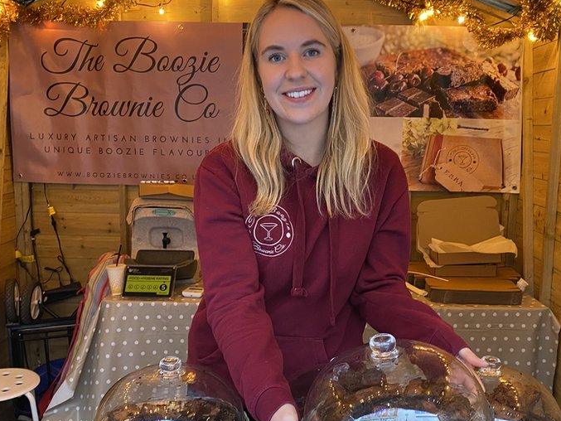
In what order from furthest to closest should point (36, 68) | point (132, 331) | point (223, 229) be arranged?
1. point (36, 68)
2. point (132, 331)
3. point (223, 229)

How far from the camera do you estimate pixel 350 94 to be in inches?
53.7

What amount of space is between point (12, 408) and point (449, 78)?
10.1 feet

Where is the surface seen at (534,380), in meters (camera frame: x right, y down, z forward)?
(0.49, 0.33, 1.05)

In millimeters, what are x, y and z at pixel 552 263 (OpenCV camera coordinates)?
(1331, 258, 2685)

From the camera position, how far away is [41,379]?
327cm

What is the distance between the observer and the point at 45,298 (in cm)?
330

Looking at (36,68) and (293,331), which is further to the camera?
(36,68)

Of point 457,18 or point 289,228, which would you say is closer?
point 289,228

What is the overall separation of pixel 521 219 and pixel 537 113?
23.2 inches

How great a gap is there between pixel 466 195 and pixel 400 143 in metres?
0.49

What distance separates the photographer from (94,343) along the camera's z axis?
281 cm

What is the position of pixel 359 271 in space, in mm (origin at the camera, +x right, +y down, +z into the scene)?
(196, 151, 1388)

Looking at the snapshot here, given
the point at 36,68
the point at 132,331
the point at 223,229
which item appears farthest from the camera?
the point at 36,68

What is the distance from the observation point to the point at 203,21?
128 inches

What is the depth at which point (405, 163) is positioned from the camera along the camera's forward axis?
126 inches

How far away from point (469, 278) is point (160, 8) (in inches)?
89.6

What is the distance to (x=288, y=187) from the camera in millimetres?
1336

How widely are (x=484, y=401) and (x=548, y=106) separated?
2308 millimetres

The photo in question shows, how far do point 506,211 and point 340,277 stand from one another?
2228 mm

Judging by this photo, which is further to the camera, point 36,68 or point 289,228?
point 36,68

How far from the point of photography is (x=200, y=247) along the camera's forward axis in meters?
1.29

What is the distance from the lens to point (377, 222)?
140 cm
